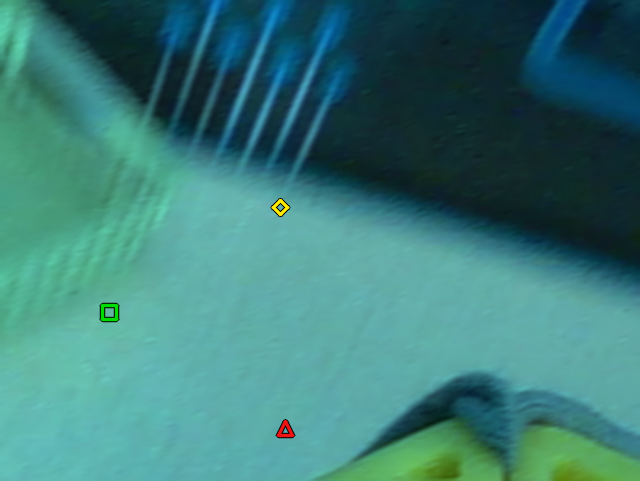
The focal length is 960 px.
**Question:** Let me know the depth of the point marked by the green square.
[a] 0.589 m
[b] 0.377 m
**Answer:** [a]

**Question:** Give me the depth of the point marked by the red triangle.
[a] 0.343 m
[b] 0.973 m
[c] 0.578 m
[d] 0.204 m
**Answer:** [c]

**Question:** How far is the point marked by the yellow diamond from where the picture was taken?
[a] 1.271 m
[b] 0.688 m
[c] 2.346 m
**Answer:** [b]

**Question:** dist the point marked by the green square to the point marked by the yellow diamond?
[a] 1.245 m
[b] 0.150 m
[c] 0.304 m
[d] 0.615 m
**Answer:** [b]

